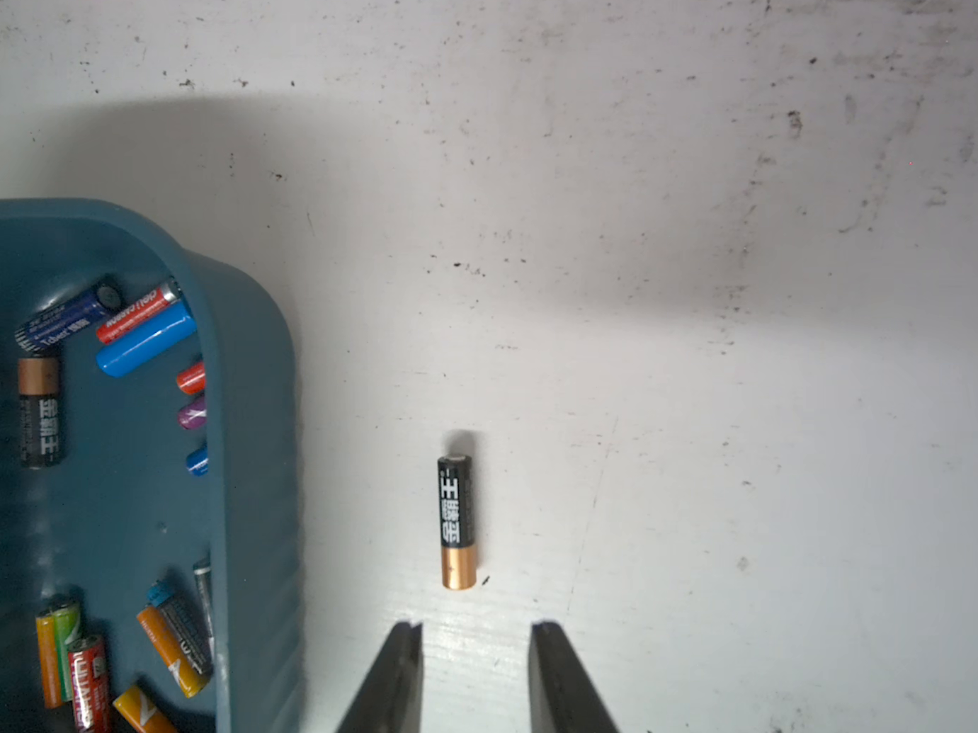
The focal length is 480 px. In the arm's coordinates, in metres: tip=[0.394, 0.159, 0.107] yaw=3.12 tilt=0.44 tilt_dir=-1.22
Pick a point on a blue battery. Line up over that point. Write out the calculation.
Blue battery: pixel (69, 316)
Spot straight below the gripper: (509, 499)
Error right in the picture ≈ -0.191 m
Error up in the picture ≈ 0.068 m
Picture right, in the arm's axes = (cos(yaw), sin(yaw)) = (cos(3.12), sin(3.12)) = (-1.000, 0.022)
Picture up, in the arm's axes = (-sin(yaw), cos(yaw)) = (-0.022, -1.000)
Move = error right × picture right + error up × picture up = -0.191 × (-1.000, 0.022) + 0.068 × (-0.022, -1.000) = (0.190, -0.072) m
New position = tip + move = (0.394, 0.159) + (0.190, -0.072) = (0.584, 0.087) m
Length of the move = √(0.190² + (-0.072)²) = 0.203 m
Already lined up (within 0.02 m)? 0.203 ≥ 0.02, so no
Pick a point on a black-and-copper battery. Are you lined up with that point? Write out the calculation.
Black-and-copper battery: pixel (456, 467)
Spot straight below the gripper: (509, 499)
Error right in the picture ≈ -0.019 m
Error up in the picture ≈ 0.014 m
Picture right, in the arm's axes = (cos(yaw), sin(yaw)) = (cos(3.12), sin(3.12)) = (-1.000, 0.022)
Picture up, in the arm's axes = (-sin(yaw), cos(yaw)) = (-0.022, -1.000)
Move = error right × picture right + error up × picture up = -0.019 × (-1.000, 0.022) + 0.014 × (-0.022, -1.000) = (0.019, -0.014) m
New position = tip + move = (0.394, 0.159) + (0.019, -0.014) = (0.413, 0.145) m
Length of the move = √(0.019² + (-0.014)²) = 0.024 m
Lined up (within 0.02 m)? 0.024 ≥ 0.02, so no
